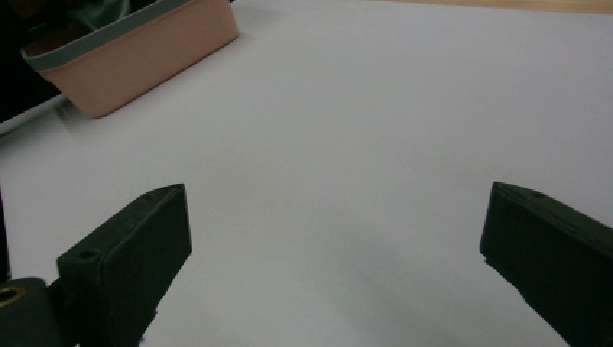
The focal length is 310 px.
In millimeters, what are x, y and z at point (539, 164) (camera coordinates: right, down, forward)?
(148, -6, 196)

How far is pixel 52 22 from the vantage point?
0.453 meters

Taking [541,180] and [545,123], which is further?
[545,123]

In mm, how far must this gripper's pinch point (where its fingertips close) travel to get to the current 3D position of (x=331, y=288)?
83

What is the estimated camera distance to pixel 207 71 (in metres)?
0.419

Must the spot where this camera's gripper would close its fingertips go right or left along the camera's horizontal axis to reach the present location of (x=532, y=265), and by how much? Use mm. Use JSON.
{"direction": "right", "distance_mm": 46}

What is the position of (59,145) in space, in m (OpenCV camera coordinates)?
(-0.297, -0.035, 0.377)

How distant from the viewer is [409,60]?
1.032 ft

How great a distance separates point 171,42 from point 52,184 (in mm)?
218

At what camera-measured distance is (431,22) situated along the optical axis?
35.8cm

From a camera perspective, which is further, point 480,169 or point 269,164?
point 269,164

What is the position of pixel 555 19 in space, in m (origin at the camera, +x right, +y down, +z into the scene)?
(0.242, -0.150, 0.301)

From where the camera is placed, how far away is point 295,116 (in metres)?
0.297

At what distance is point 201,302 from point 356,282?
9.3cm

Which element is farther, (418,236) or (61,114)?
(61,114)

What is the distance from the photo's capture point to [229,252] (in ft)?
0.684

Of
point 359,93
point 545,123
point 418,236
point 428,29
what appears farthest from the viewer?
point 428,29

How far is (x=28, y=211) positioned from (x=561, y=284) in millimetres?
393

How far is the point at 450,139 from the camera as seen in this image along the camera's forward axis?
22.8cm

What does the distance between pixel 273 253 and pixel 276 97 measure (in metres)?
0.184

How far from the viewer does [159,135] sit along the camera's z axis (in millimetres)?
335

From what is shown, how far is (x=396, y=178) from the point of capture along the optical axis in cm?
21.6

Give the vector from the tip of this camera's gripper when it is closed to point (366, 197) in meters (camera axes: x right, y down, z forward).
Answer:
(0.032, 0.007, 0.099)

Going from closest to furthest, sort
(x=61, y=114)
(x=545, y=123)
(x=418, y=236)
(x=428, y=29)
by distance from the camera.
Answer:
(x=418, y=236) → (x=545, y=123) → (x=428, y=29) → (x=61, y=114)

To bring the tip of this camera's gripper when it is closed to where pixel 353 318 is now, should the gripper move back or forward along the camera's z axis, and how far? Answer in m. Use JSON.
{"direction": "forward", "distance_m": 0.048}

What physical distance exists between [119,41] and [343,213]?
0.344m

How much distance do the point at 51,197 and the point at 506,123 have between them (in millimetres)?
406
